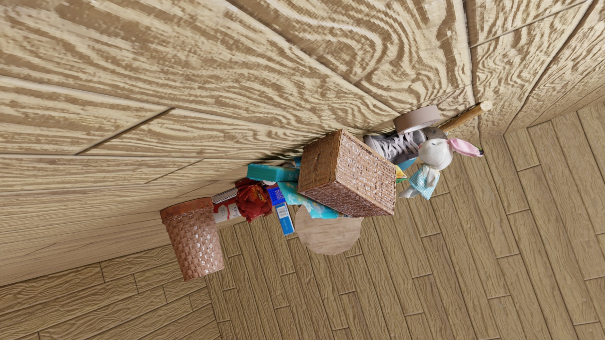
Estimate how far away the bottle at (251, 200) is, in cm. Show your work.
Edges: (243, 178), (259, 216)
Actual span ≈ 10.5 cm
Span in the image = sqrt((259 - 243)^2 + (216 - 178)^2) = 41 px
Focal length ≈ 430 px
Distance = focal length * actual span / span in the image = 430 * 10.5 / 41 = 110.1 cm
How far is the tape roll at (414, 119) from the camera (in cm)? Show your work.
Edges: (394, 126), (439, 112)
Actual span ≈ 9.8 cm
Span in the image = sqrt((439 - 394)^2 + (126 - 112)^2) = 47 px
Distance = focal length * actual span / span in the image = 430 * 9.8 / 47 = 89.7 cm
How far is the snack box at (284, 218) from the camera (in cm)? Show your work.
Edges: (280, 203), (290, 234)
Actual span ≈ 9.4 cm
Span in the image = sqrt((290 - 280)^2 + (234 - 203)^2) = 33 px
Distance = focal length * actual span / span in the image = 430 * 9.4 / 33 = 122.5 cm
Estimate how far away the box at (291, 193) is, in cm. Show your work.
Edges: (257, 163), (339, 217)
Actual span ≈ 21.3 cm
Span in the image = sqrt((339 - 257)^2 + (217 - 163)^2) = 98 px
Distance = focal length * actual span / span in the image = 430 * 21.3 / 98 = 93.5 cm
